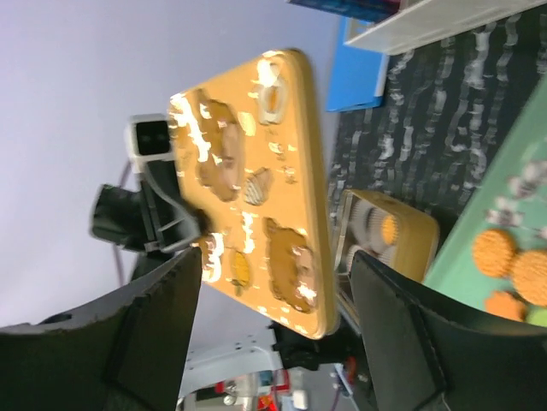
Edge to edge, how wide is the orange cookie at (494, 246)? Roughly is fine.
4 centimeters
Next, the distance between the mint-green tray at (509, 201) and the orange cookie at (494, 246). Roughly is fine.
5 centimeters
